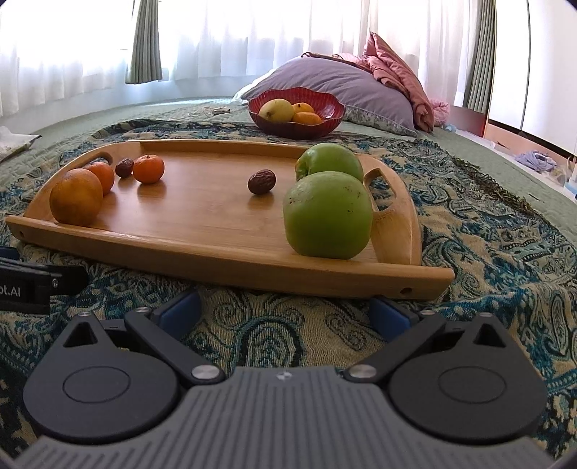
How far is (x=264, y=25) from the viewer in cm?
130.6

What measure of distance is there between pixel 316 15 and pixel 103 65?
1308 mm

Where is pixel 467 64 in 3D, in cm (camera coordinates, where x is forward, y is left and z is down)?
(120.3, -118.4, -108.5)

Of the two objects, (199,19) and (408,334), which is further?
(199,19)

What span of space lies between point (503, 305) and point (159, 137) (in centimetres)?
56.2

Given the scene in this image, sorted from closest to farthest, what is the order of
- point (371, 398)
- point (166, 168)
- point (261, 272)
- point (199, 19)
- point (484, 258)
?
1. point (371, 398)
2. point (261, 272)
3. point (484, 258)
4. point (166, 168)
5. point (199, 19)

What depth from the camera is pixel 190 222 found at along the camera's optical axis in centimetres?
20.7

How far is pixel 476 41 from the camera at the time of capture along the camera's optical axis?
107.9 cm

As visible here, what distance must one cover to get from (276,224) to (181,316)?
0.122 m

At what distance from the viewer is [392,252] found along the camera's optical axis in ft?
0.576

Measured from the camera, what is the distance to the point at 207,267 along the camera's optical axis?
148mm

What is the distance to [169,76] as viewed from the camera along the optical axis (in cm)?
151.6

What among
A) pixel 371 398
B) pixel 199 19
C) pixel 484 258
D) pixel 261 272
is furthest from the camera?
pixel 199 19

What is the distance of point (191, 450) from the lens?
0.032 metres

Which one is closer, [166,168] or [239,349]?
[239,349]

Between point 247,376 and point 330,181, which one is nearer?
point 247,376

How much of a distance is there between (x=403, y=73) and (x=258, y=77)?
3.092 feet

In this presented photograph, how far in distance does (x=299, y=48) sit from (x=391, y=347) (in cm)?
174.0

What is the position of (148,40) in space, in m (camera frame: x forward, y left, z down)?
(1.227, 0.883, -1.210)

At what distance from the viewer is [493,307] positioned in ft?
0.391

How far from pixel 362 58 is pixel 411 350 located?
130.5cm

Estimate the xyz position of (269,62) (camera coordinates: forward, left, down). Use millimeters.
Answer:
(1441, 107, -1040)

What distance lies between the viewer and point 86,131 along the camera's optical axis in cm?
65.4
